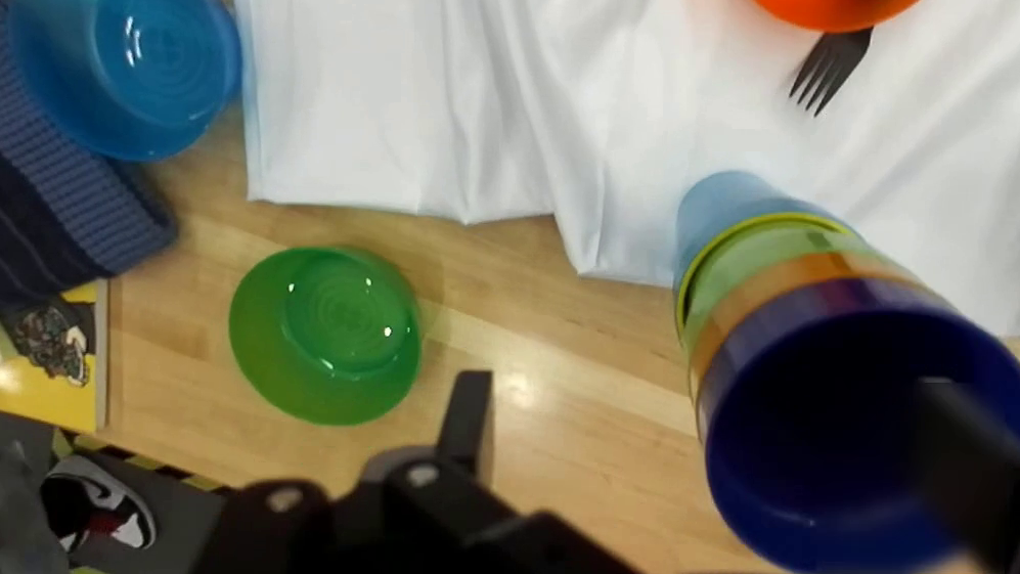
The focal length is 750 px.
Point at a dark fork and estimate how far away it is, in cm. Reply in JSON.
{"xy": [839, 50], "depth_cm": 41.1}
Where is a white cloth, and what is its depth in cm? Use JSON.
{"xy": [485, 86], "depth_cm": 41.7}
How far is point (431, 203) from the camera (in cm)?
45.7
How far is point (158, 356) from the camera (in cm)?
52.3
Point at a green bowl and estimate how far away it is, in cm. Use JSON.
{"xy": [325, 337], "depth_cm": 50.5}
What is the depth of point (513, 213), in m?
0.439
